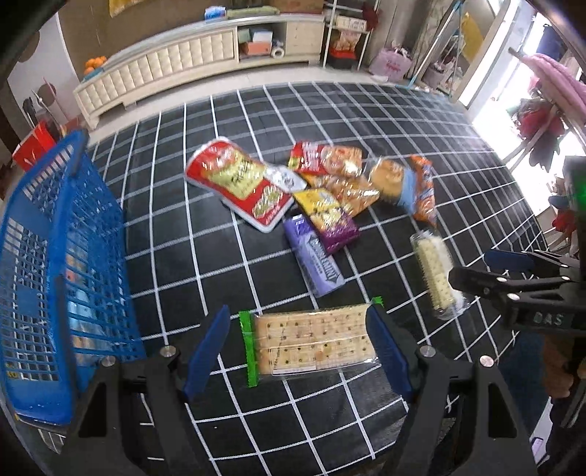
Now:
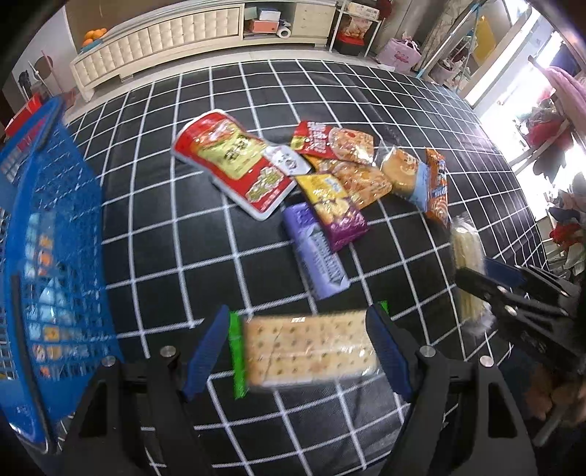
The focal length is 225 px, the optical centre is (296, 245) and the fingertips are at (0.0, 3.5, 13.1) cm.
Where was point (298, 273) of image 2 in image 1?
[301, 275]
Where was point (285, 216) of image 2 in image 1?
[286, 227]
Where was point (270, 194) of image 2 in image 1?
[272, 210]
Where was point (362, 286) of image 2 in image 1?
[357, 284]
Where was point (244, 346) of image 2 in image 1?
[255, 340]
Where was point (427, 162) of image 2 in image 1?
[413, 168]
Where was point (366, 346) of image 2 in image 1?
[364, 336]
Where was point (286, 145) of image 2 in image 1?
[284, 166]
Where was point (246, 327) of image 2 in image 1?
[256, 324]
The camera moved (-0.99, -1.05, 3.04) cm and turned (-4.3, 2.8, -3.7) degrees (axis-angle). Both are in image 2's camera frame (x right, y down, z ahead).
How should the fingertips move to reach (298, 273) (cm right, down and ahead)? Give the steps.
Match in image 1: (301, 275)
Lens distortion: small
Corrected for the turn = (301, 275) rotated by (4.3, -2.8, 3.7) degrees = (289, 258)
Parallax in y = 258 - 273 = -15 px
Pixels from centre = 258 - 245 = 13 px
Depth = (focal length * move down - pixels from centre * move ahead) / parallax = (225 * (-1.05) - 13 * 3.04) / (-15) = (-236.25 - 39.52) / (-15) = -275.77 / (-15) = 18.4 cm
Right of the camera = (x - centre x) * depth / focal length = (298 - 296) * 18.4 / 225 = 0.2 cm
Down from the camera = (y - centre y) * depth / focal length = (273 - 245) * 18.4 / 225 = 2.3 cm
Offset = (right, down, depth) - fingertips = (0.2, 2.3, 18.4) - (0.0, 3.5, 13.1) = (0.2, -1.2, 5.3) cm
If I closed now, would that point be between the fingertips? no
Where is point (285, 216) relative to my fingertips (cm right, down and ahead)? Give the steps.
Match in image 1: (286, 227)
Lens distortion: small
Corrected for the turn = (286, 227) rotated by (4.3, -2.8, 3.7) degrees = (277, 209)
Parallax in x = 277 - 285 = -8 px, too small to triangulate
Depth ≈ 18.4 cm
Right of the camera = (x - centre x) * depth / focal length = (285 - 296) * 18.4 / 225 = -0.9 cm
Down from the camera = (y - centre y) * depth / focal length = (216 - 245) * 18.4 / 225 = -2.4 cm
Offset = (right, down, depth) - fingertips = (-0.9, -2.4, 18.4) - (0.0, 3.5, 13.1) = (-0.9, -5.9, 5.3) cm
If I closed now, would that point be between the fingertips? no
